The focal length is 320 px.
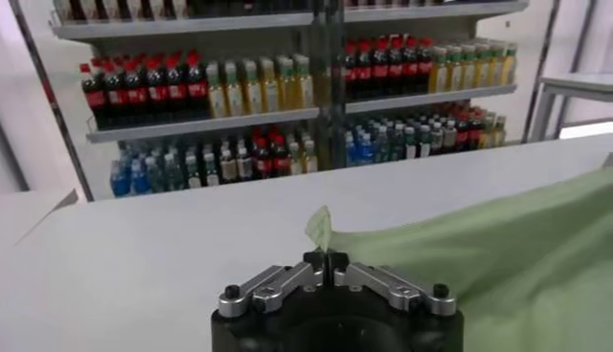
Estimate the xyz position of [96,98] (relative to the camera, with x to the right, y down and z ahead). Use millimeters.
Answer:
(-756, -299, 1125)

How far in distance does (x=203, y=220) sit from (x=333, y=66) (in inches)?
35.55

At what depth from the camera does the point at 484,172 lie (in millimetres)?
510

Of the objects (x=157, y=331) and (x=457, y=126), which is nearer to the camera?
(x=157, y=331)

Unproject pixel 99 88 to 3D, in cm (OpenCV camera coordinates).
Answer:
(-74.4, -33.2, 112.4)

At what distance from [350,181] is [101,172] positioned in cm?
122.7

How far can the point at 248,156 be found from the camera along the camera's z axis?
1333mm

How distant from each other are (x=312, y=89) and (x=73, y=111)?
897 millimetres

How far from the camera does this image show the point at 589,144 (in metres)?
0.601

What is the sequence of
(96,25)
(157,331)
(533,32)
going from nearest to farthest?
(157,331), (96,25), (533,32)

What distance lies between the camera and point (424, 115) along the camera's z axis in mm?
1637

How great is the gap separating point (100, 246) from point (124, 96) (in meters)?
0.951

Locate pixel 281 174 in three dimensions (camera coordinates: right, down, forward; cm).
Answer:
(-11.1, -2.9, 138.7)

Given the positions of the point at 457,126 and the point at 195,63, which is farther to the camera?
the point at 457,126

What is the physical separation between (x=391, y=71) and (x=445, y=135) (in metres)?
0.416

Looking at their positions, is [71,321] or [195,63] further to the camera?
[195,63]

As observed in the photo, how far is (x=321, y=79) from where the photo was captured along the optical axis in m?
1.232

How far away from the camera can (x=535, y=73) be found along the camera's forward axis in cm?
139.0

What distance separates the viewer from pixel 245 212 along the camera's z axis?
0.436 m

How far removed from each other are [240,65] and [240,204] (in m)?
0.959

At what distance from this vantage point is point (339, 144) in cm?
131.0

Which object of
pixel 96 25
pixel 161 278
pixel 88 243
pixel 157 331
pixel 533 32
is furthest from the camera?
pixel 533 32

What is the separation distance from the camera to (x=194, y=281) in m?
0.319
